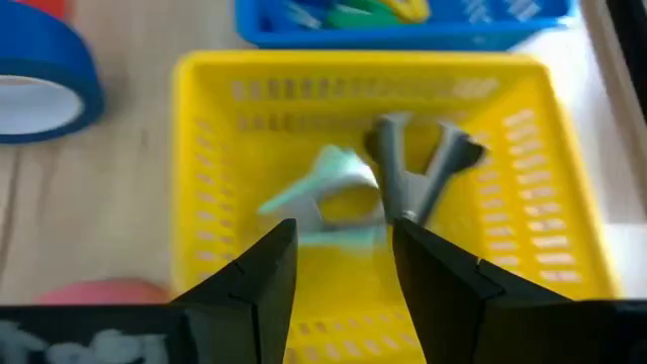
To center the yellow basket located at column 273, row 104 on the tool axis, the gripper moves 3.1 centimetres left and 3.7 centimetres up.
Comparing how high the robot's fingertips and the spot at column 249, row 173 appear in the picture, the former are lower.
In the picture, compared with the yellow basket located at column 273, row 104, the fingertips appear lower.
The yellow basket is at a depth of 14.1 centimetres.
